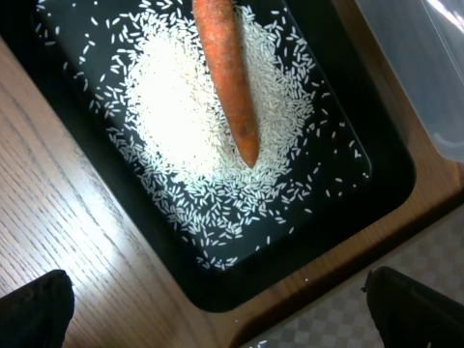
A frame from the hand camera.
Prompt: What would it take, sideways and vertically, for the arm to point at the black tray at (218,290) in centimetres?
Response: The horizontal and vertical correction to target the black tray at (218,290) is 0.1 cm right and 12.1 cm down.

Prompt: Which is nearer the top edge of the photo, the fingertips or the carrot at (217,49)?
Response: The carrot at (217,49) is closer to the top edge than the fingertips.

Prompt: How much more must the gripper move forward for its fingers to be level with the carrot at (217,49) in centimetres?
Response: The fingertips would draw even with the carrot at (217,49) after a forward move of 15.6 cm.

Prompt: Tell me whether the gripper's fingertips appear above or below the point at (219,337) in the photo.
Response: In the photo, the gripper's fingertips are above the point at (219,337).

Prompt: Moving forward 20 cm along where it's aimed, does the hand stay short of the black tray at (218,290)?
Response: nope

